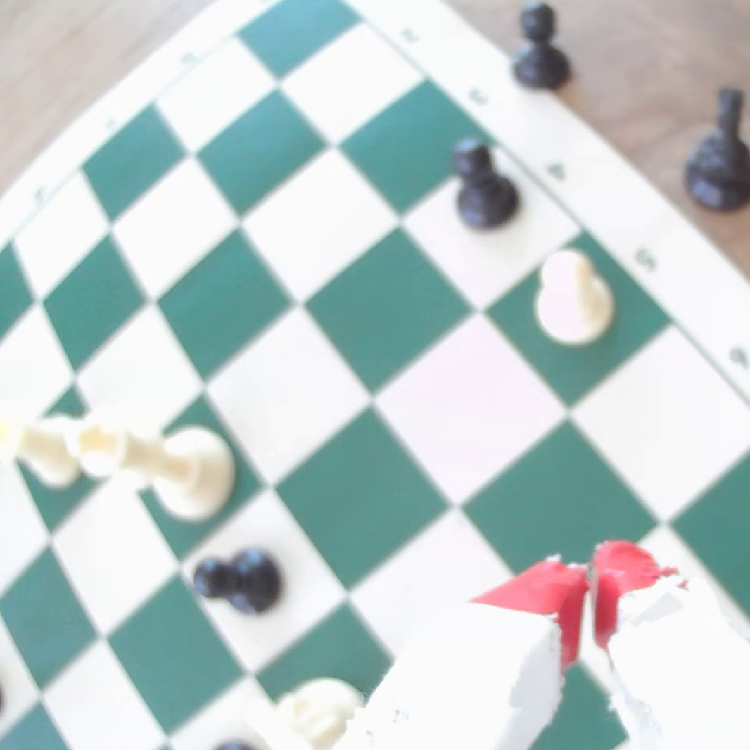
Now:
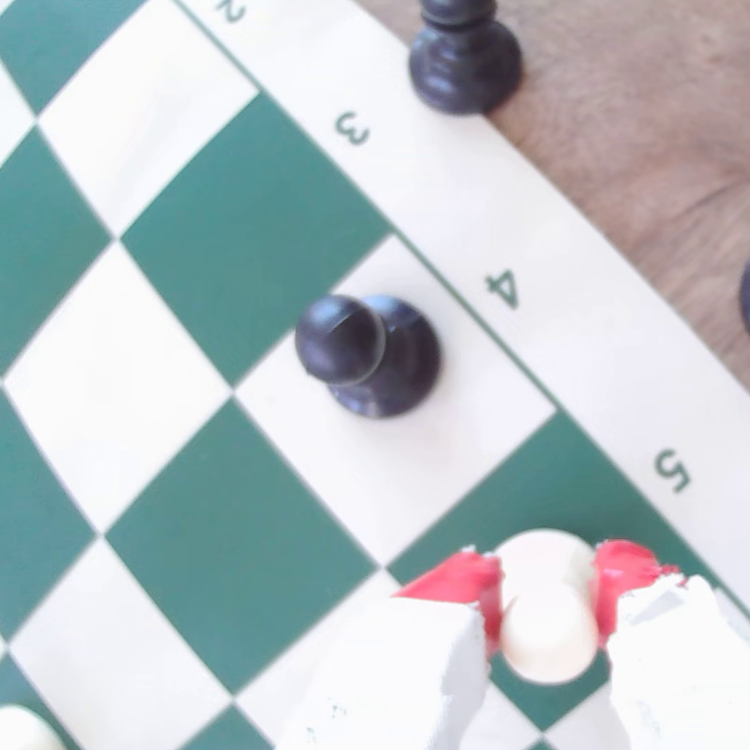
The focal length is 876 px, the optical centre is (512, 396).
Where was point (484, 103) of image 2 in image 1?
[552, 84]
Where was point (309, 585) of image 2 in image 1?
[436, 322]
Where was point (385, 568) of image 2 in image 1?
[482, 311]
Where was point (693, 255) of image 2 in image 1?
[659, 159]
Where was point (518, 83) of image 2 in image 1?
[570, 78]
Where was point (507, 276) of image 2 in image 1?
[559, 166]
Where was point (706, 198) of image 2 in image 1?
[667, 132]
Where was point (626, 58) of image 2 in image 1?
[627, 67]
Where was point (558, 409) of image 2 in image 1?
[582, 230]
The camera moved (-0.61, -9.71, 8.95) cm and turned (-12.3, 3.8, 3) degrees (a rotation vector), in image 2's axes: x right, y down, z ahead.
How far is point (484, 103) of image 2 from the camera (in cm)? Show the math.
Match in image 1: (552, 84)
Lens distortion: too large to triangulate
Depth by eye ≈ 12.9 cm
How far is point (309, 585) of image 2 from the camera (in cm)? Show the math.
Match in image 1: (436, 322)
Lens distortion: too large to triangulate
Depth by eye ≈ 13.1 cm
